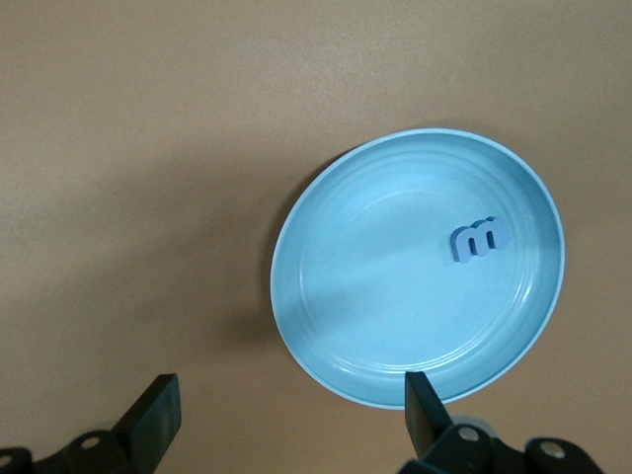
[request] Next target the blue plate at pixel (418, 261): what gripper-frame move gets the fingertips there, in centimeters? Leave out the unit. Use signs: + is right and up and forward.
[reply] [8.2, 3.2, 10.8]
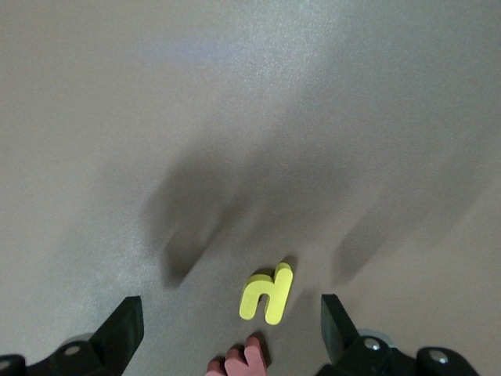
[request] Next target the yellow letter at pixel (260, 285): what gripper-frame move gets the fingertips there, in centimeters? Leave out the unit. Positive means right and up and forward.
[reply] [1.5, 1.0, -0.4]
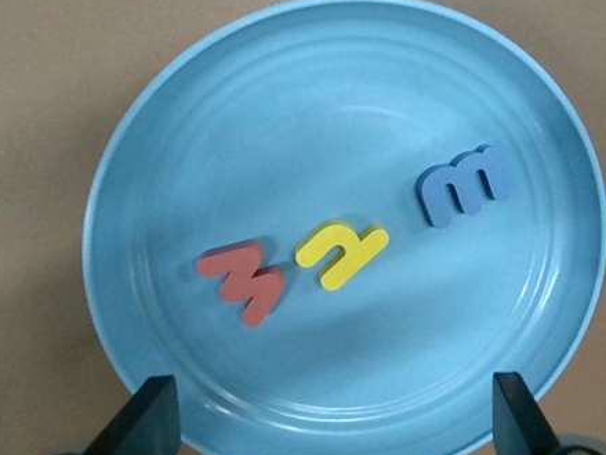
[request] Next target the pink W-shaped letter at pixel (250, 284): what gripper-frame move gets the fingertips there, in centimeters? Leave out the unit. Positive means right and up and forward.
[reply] [-3.6, 1.6, 4.9]
